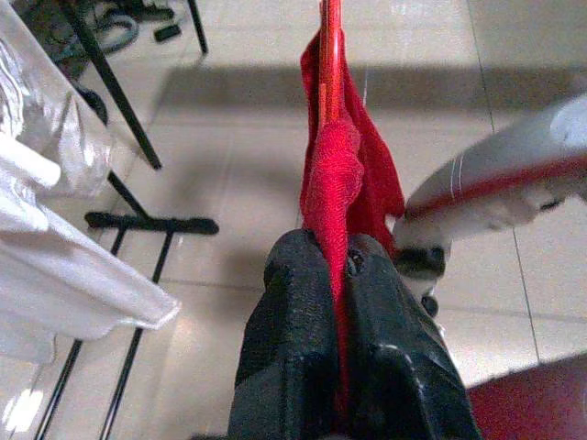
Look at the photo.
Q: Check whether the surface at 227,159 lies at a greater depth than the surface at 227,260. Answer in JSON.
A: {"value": true}
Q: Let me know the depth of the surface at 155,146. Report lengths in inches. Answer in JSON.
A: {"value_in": 45.9}
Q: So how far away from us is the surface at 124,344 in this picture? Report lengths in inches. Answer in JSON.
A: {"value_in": 33.5}
